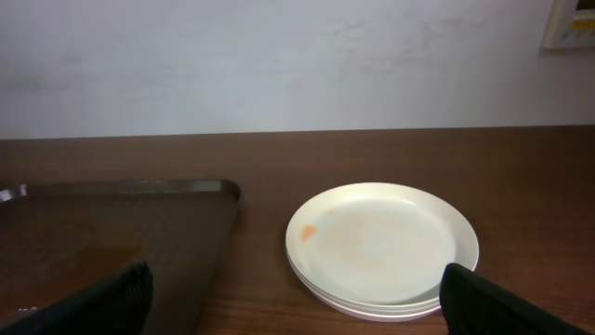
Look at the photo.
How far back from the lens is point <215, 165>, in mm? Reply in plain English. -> The range from the camera to point <215, 165> is 530mm.
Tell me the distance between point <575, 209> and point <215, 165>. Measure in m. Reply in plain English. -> A string stretched from point <575, 209> to point <215, 165> would measure 0.510m.
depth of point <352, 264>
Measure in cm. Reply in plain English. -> The depth of point <352, 264> is 30.5cm.
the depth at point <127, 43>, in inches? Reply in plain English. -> From the lens, point <127, 43> is about 22.8in away.
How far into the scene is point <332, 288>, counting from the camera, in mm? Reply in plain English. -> The depth of point <332, 288> is 283mm.
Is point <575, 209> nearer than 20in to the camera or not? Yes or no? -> Yes
